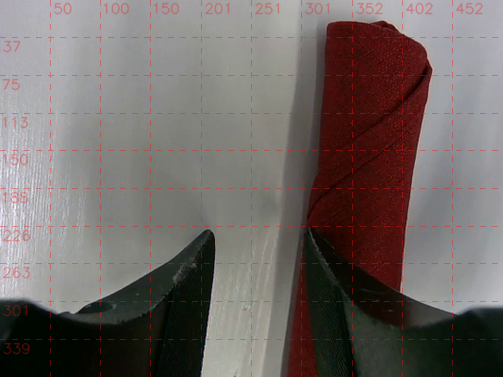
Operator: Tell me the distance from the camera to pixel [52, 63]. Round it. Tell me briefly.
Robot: 12 centimeters from the camera.
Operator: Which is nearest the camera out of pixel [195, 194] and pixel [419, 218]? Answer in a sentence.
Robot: Pixel [195, 194] is closer to the camera.
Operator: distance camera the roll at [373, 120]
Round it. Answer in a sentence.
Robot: I'd estimate 14 centimeters.
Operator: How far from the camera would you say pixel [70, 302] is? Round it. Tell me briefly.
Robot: Estimated at 13 centimeters.
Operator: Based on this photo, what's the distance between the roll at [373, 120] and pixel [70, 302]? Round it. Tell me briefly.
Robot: Roughly 13 centimeters.
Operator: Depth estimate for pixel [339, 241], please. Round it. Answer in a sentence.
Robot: I'd say 14 centimeters.
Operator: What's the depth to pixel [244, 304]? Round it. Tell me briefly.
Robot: Around 17 centimeters.
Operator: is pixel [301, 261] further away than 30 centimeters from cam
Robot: No
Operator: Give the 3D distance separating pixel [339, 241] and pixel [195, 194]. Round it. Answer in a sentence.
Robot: It comes to 6 centimeters.
